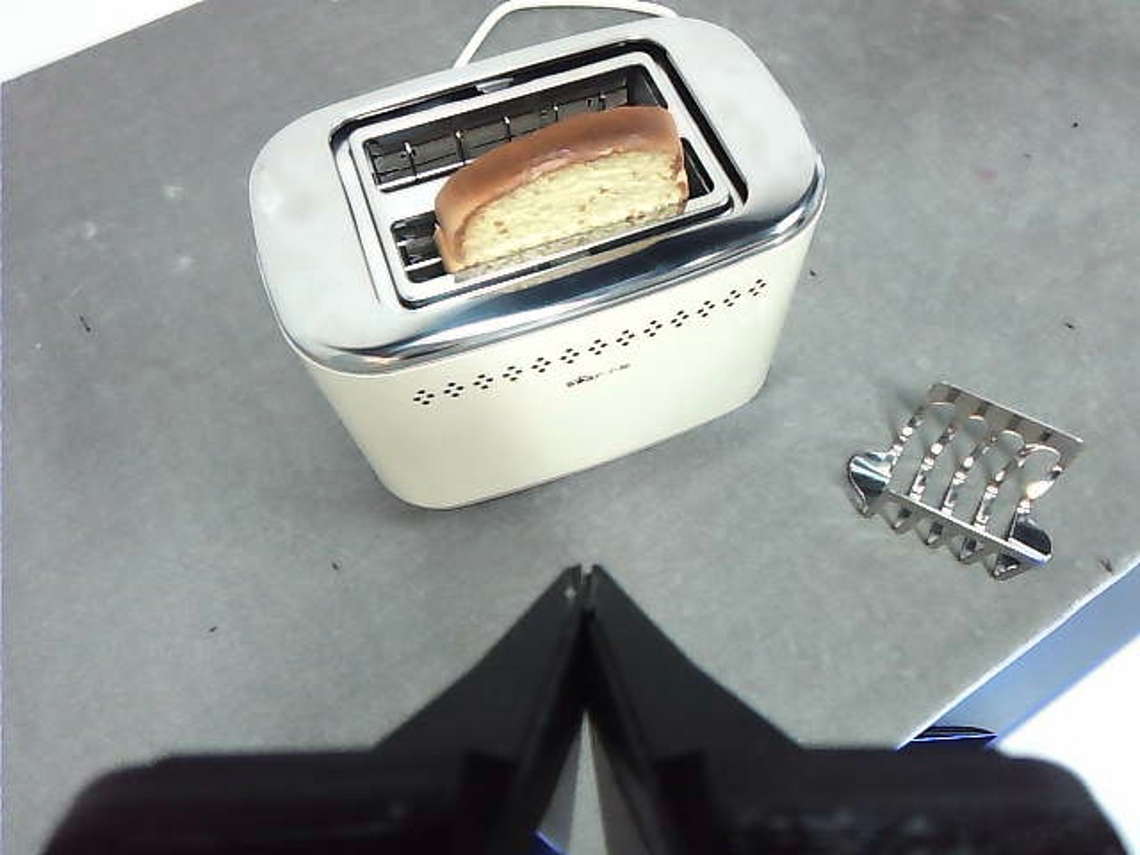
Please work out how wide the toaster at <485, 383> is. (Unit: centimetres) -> 23.3
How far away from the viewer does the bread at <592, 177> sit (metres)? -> 0.312
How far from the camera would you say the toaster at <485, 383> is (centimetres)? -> 35.0
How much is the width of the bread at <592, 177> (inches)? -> 1.9
